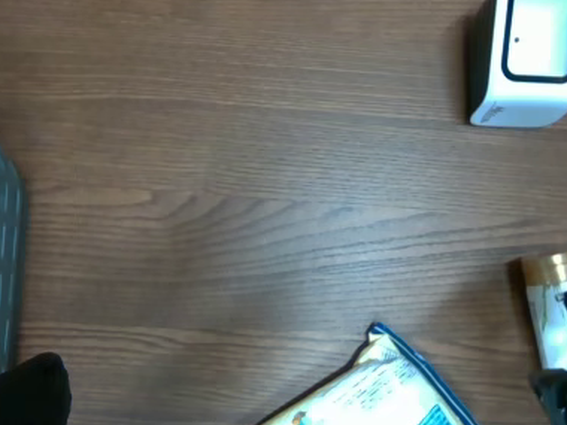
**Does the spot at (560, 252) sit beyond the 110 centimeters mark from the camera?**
no

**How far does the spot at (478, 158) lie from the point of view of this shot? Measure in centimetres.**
Roughly 47.1 centimeters from the viewpoint.

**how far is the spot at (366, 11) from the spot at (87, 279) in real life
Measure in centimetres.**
Approximately 37.2 centimeters.

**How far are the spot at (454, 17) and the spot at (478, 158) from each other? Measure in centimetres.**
It's about 15.1 centimeters.

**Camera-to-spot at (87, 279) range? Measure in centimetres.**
The spot at (87, 279) sits about 44.4 centimeters away.

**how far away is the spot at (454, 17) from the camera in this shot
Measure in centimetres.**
That's 48.8 centimeters.

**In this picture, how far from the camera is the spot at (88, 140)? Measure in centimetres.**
Close to 45.9 centimeters.

